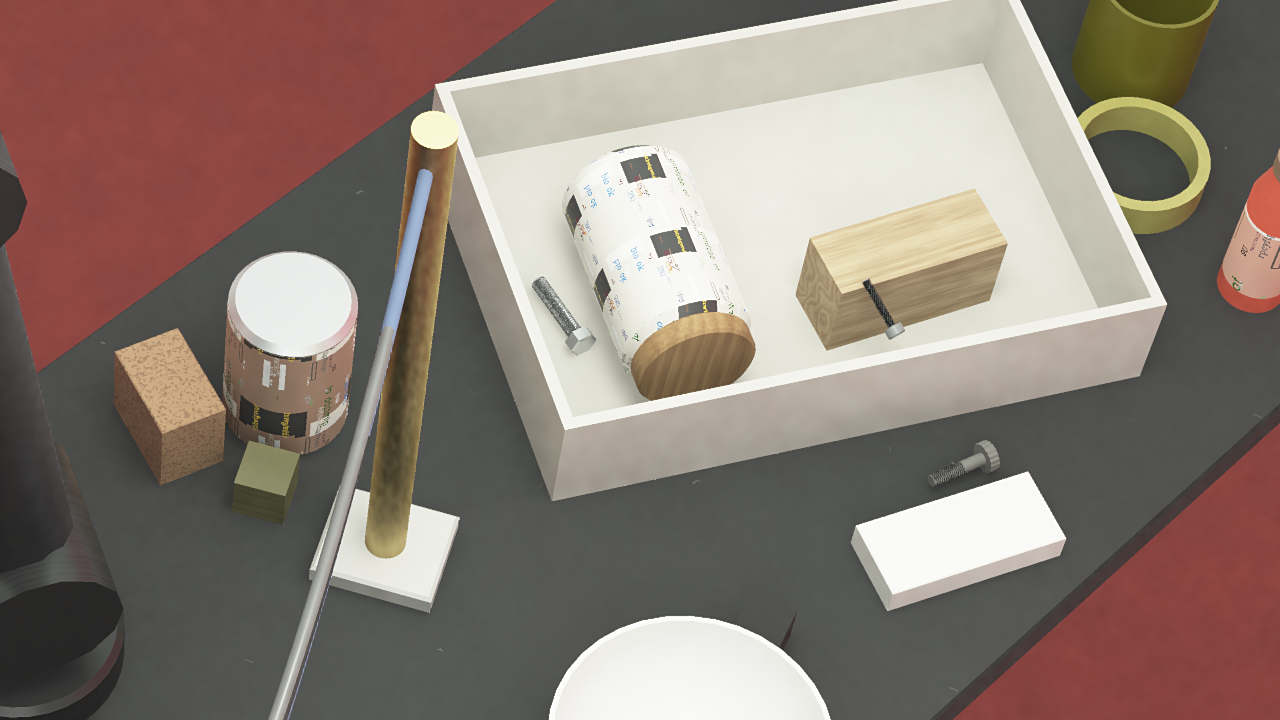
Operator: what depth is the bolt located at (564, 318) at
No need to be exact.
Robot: Relative to the camera, the bolt located at (564, 318) sits at a depth of 2.4 meters.
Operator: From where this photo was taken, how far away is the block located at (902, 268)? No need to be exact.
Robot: In this image, the depth of the block located at (902, 268) is roughly 2.4 meters.
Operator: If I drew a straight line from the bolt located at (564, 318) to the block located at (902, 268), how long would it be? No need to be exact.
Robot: The bolt located at (564, 318) and the block located at (902, 268) sit about 0.2 meters from each other.
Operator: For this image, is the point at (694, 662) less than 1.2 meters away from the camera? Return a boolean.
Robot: false
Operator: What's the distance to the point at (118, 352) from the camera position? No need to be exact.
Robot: From the lens, the point at (118, 352) is about 2.3 meters away.
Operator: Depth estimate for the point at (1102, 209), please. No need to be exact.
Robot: Measured from the camera, the point at (1102, 209) is 2.4 meters away.
